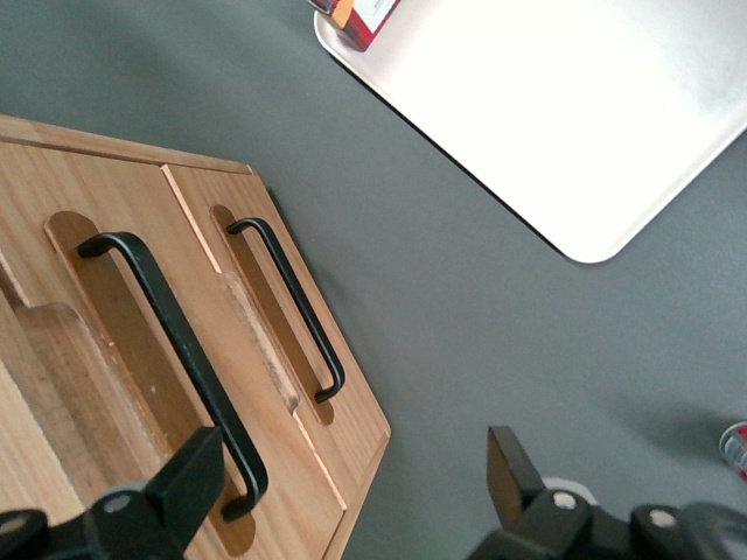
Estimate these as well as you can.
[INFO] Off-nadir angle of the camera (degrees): 17
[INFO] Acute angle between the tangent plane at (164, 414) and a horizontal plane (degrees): 90
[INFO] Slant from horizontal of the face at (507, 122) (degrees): 0
